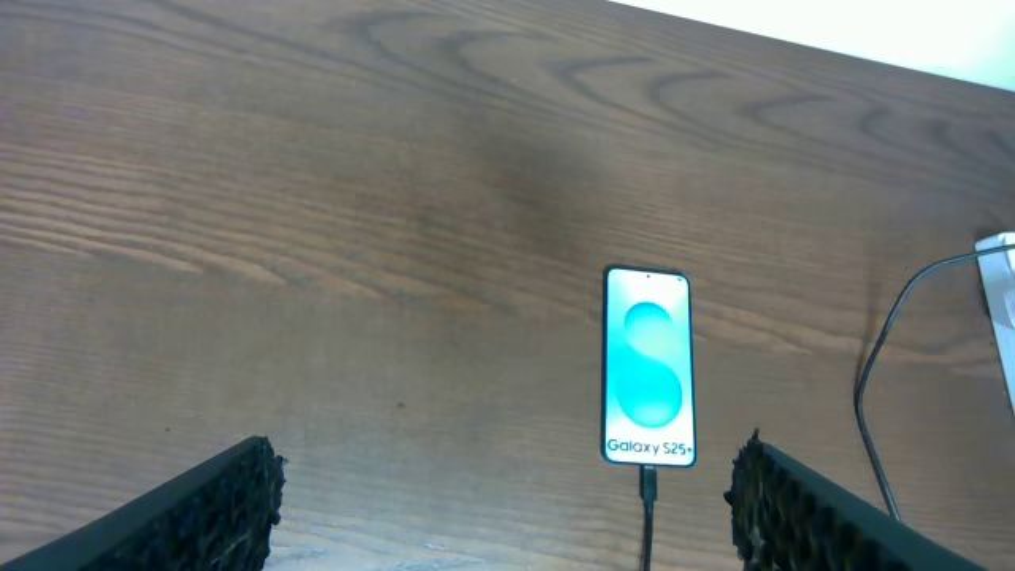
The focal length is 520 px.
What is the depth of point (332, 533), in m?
0.347
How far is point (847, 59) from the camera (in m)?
0.571
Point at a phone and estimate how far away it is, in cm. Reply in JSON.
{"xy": [651, 435], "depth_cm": 39.9}
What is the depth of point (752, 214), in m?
0.485
